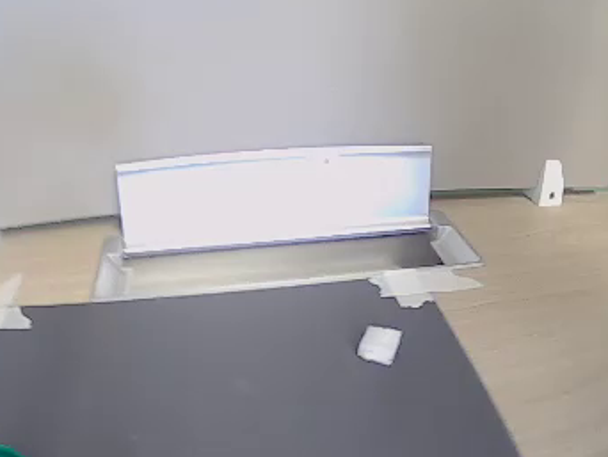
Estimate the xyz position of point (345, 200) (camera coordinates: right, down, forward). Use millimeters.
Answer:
(41, -28, 500)

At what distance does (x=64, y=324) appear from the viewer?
1.161ft

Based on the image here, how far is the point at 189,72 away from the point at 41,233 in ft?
0.788

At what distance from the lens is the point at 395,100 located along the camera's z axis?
1.565ft

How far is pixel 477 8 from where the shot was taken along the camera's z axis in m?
0.438

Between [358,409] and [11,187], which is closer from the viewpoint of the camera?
[358,409]

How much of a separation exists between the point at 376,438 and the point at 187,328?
0.536ft

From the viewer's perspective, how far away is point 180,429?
0.900ft

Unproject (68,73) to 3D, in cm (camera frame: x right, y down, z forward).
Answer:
(-22.3, -15.1, 40.5)

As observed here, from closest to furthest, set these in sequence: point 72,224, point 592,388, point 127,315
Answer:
1. point 592,388
2. point 127,315
3. point 72,224

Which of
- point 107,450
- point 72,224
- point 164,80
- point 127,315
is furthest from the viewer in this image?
point 72,224

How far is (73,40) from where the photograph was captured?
391 millimetres

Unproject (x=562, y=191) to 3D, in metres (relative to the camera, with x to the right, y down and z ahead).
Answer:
(0.349, -0.054, 0.587)

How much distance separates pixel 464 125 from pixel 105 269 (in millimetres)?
387

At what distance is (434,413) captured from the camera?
0.945 ft

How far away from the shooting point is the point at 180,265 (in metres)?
0.482

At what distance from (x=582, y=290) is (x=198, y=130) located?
0.397m

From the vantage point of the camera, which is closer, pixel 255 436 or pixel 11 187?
pixel 255 436

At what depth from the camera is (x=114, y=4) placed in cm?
38.3

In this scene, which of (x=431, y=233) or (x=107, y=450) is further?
(x=431, y=233)

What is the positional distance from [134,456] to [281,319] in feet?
0.527

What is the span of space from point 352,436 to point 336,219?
266 mm

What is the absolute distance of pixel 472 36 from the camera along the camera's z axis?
453mm
